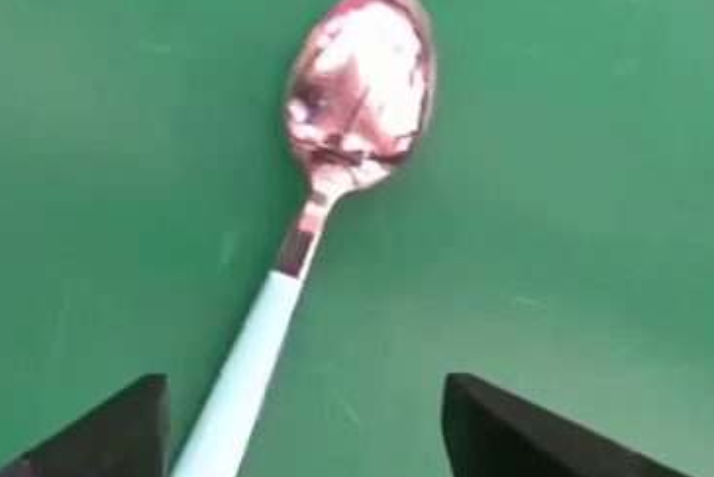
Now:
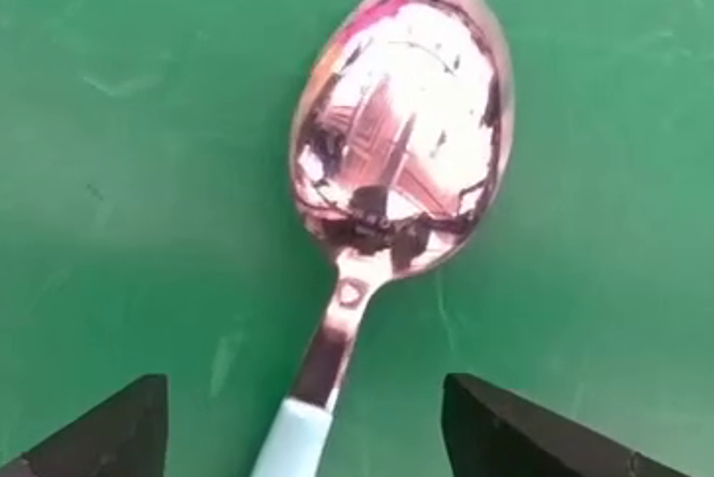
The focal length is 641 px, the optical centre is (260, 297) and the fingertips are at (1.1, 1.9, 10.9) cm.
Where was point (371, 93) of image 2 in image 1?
[343, 65]
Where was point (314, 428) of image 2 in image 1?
[288, 294]
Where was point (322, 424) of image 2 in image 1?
[294, 290]
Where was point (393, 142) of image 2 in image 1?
[355, 100]
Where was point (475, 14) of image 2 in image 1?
[416, 13]
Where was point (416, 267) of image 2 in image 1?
[365, 185]
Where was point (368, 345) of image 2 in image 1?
[329, 237]
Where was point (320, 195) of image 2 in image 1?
[303, 132]
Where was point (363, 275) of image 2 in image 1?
[328, 190]
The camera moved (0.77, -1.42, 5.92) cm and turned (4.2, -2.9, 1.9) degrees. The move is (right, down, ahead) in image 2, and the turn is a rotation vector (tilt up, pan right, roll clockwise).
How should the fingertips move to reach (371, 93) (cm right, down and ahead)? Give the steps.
Same point in image 1: (343, 65)
Lens distortion: small, but the point shifts too little to triangulate reliably
Depth ≈ 11.0 cm
Right of the camera = (x − centre x) × depth ÷ focal length = (371 − 260) × 11.0 ÷ 641 = 1.9 cm
Down from the camera = (y − centre y) × depth ÷ focal length = (93 − 297) × 11.0 ÷ 641 = -3.5 cm
Offset = (right, down, depth) − fingertips = (1.9, -3.5, 11.0) − (1.1, 1.9, 10.9) = (0.8, -5.4, 0.1) cm
Would the fingertips close on that exact spot? no
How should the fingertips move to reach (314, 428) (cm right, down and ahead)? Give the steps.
Same point in image 1: (288, 294)
Lens distortion: small
Corrected for the turn = (288, 294) rotated by (-4.2, 2.9, -1.9) degrees = (321, 340)
Parallax in y = 340 − 428 = -88 px
Pixels from centre = 340 − 297 = 43 px
Depth = (focal length × move down − pixels from centre × move ahead) ÷ parallax = (641 × (-1.42) − 43 × 5.92) ÷ (-88) = (-910.22 − 254.56) ÷ (-88) = -1164.78 ÷ (-88) = 13.2 cm
Right of the camera = (x − centre x) × depth ÷ focal length = (314 − 260) × 13.2 ÷ 641 = 1.1 cm
Down from the camera = (y − centre y) × depth ÷ focal length = (428 − 297) × 13.2 ÷ 641 = 2.7 cm
Offset = (right, down, depth) − fingertips = (1.1, 2.7, 13.2) − (1.1, 1.9, 10.9) = (0.0, 0.8, 2.3) cm
Would the fingertips close on that exact spot? no
